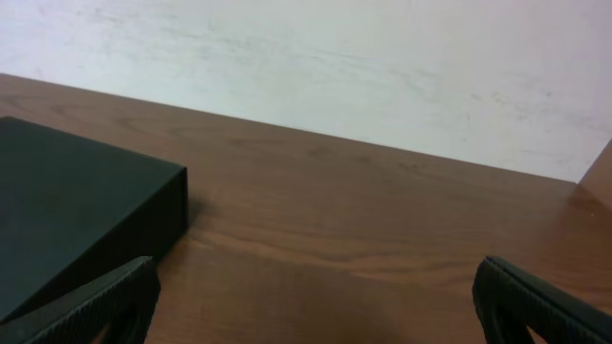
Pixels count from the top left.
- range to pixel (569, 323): 5.8 centimetres
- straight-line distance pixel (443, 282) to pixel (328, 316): 14.2 centimetres
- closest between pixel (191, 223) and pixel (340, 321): Pixel (340, 321)
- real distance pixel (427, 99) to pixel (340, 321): 44.6 centimetres
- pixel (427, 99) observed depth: 57.3 centimetres
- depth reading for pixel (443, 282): 33.3 centimetres
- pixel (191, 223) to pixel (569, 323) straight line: 33.6 centimetres
